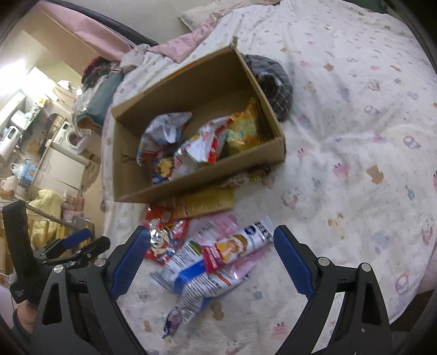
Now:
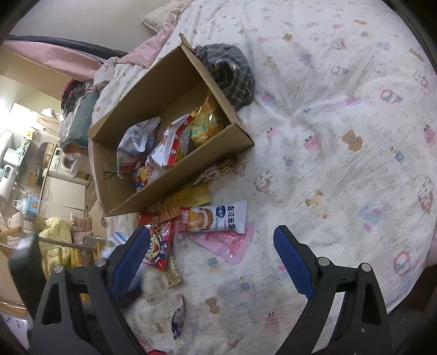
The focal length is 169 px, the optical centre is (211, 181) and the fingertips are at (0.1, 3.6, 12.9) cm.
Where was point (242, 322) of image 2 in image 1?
[247, 330]
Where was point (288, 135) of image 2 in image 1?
[318, 158]
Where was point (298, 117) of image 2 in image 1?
[330, 144]
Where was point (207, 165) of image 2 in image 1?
[238, 171]
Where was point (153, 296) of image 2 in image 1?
[148, 292]
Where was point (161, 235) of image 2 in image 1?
[172, 232]
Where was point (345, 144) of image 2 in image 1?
[369, 177]
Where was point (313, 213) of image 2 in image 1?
[333, 233]
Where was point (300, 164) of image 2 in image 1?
[328, 187]
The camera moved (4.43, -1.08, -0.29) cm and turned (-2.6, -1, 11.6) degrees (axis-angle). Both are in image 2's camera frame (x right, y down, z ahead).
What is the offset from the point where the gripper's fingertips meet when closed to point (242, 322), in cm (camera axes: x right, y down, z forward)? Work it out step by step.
Match in image 1: (247, 330)
Lens distortion: too large to triangulate
Depth ≈ 15.6 cm
Right of the camera ≈ 3.9 cm
Down from the camera ≈ 17.8 cm
From the fingertips = (right, down, depth) − fingertips = (3.9, 17.8, 15.6) − (0.1, 3.6, 12.9) = (3.8, 14.2, 2.7) cm
Between the fingers? no
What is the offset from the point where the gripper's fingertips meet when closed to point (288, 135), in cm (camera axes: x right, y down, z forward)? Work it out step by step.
Match in image 1: (318, 158)
Lens distortion: too large to triangulate
Depth ≈ 20.5 cm
Right of the camera ≈ 10.3 cm
Down from the camera ≈ -6.3 cm
From the fingertips = (right, down, depth) − fingertips = (10.3, -6.3, 20.5) − (0.1, 3.6, 12.9) = (10.2, -9.9, 7.6) cm
Between the fingers? no
